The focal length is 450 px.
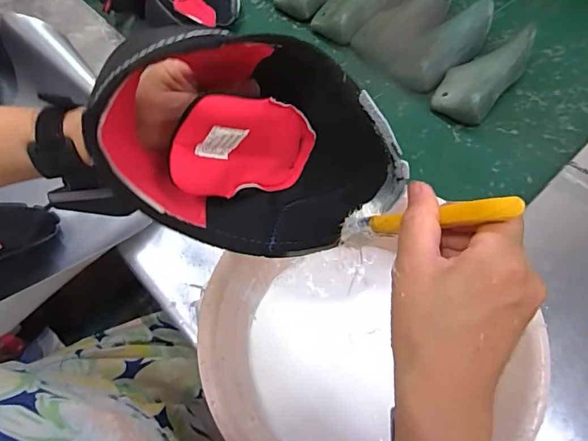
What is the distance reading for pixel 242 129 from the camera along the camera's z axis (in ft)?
0.937

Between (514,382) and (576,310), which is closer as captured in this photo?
(514,382)

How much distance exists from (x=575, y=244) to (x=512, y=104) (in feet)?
0.887

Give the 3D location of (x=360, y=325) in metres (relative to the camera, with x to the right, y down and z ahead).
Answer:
(0.075, 0.119, 0.514)

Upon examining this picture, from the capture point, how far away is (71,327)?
0.592 m

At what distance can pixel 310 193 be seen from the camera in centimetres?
36.1

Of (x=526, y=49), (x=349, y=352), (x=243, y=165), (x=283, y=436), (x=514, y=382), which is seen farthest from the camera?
(x=526, y=49)

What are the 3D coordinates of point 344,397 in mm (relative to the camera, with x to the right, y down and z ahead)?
(53, 186, 475)

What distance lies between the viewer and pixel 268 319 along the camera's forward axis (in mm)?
520

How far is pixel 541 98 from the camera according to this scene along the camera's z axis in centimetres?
75.2

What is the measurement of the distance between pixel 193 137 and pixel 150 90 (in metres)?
0.059

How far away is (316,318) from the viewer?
0.523m

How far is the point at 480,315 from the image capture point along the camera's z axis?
226mm

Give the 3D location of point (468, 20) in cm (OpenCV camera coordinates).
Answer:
(29.4, -33.7, 76.4)

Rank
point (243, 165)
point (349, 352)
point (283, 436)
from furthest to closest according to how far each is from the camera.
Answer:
point (349, 352) → point (283, 436) → point (243, 165)

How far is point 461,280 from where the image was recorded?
0.231m

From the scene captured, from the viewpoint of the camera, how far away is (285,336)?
0.512 metres

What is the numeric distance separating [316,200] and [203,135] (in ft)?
0.381

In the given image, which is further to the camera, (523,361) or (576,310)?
(576,310)

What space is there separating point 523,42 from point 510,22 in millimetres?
173

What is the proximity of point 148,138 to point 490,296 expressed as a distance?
9.25 inches

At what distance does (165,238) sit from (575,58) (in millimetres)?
761

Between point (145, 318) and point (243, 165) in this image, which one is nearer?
point (243, 165)
